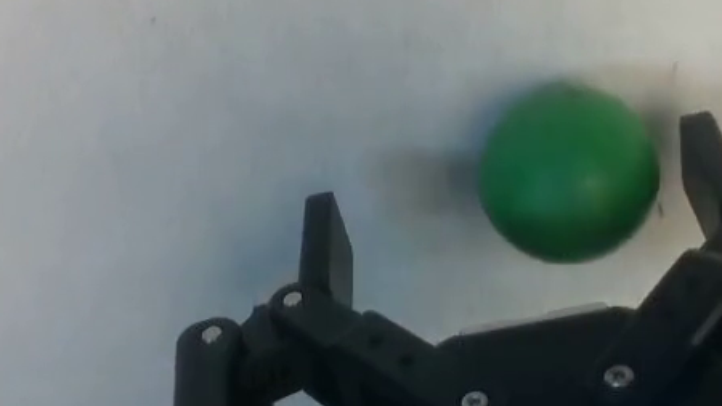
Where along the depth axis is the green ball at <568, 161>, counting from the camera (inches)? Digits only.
8.8
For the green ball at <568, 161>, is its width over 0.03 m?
yes
